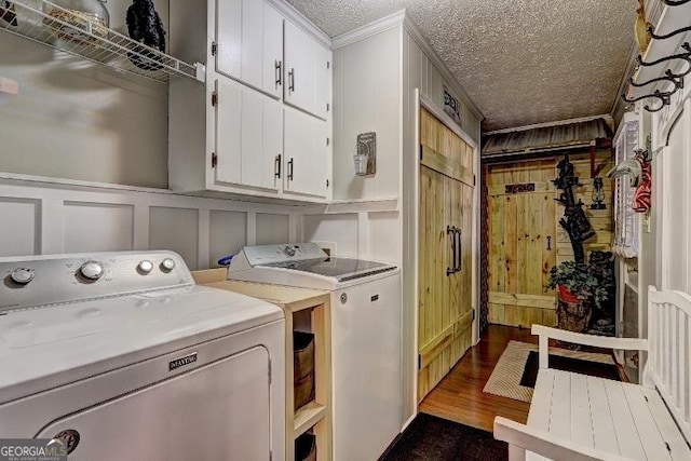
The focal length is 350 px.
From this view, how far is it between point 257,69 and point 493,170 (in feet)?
12.3

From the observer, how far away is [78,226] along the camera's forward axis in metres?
1.50

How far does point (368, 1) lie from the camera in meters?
2.01

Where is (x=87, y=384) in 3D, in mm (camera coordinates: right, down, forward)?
(-540, 324, 743)

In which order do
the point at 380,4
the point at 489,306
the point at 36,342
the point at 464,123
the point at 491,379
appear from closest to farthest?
the point at 36,342 → the point at 380,4 → the point at 491,379 → the point at 464,123 → the point at 489,306

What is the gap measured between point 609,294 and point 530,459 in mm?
3252

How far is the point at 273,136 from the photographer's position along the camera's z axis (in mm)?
1960

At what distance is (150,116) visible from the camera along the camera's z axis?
5.88ft

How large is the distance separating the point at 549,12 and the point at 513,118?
209cm

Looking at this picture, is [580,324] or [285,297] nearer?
[285,297]

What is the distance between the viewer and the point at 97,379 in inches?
29.9

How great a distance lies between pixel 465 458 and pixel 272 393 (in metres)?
1.38

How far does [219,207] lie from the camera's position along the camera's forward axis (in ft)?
6.67

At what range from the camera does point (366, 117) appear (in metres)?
2.28

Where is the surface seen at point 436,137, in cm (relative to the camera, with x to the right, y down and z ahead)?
(71, -72, 275)

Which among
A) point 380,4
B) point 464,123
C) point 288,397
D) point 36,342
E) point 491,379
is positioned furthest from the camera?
point 464,123

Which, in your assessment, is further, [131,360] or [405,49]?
[405,49]

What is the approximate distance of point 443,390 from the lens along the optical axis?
9.05 feet

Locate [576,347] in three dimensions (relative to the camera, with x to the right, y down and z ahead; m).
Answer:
(2.37, 1.20, 3.64)

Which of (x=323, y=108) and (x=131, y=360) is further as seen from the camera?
(x=323, y=108)

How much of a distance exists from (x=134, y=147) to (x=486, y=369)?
3.15m

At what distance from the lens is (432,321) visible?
270 cm

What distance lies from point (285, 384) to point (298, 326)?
411 millimetres
